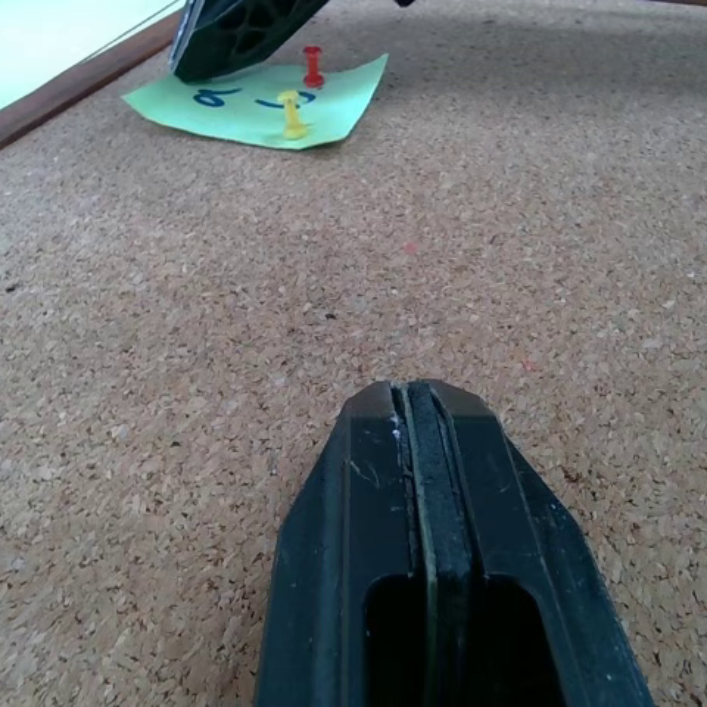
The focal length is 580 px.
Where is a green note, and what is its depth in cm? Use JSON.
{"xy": [237, 109], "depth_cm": 19.2}
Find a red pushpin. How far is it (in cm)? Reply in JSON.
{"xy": [315, 80], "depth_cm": 20.4}
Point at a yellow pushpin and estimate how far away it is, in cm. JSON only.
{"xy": [296, 128], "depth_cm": 18.1}
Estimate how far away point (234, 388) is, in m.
0.117
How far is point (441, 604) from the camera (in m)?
0.061
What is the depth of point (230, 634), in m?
0.086
